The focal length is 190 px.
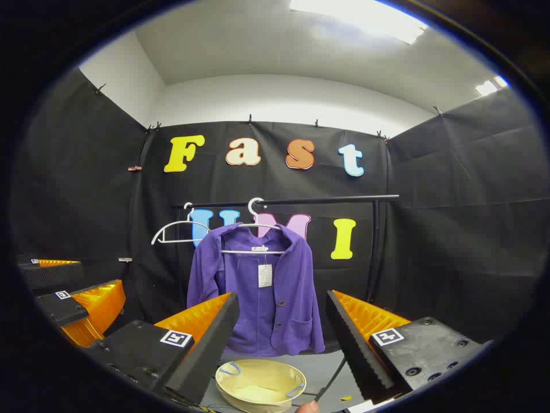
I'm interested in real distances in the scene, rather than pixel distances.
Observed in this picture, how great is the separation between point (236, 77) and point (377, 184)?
2020 millimetres

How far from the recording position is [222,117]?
133.8 cm

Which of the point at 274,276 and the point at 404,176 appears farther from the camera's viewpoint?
the point at 404,176

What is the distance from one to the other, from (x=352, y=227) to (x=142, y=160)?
5.219ft

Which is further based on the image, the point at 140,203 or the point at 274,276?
the point at 140,203

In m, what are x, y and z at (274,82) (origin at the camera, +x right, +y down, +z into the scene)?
(-0.026, -1.558, 1.607)

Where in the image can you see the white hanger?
(257,225)

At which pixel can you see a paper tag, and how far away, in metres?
(264, 275), 0.594 metres

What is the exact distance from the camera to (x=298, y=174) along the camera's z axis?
1.180 m

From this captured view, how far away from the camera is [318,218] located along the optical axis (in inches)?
45.20

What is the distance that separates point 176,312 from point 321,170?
1580 mm

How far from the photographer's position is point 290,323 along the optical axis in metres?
0.575

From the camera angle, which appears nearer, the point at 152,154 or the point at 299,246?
the point at 299,246

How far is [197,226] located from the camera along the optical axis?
1090mm

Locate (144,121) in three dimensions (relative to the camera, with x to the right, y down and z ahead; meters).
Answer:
(-1.335, -0.990, 1.319)

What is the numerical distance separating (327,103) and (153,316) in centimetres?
267.5

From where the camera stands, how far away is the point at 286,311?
587mm

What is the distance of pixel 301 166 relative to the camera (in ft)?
3.894

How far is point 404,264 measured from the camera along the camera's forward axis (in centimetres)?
93.4
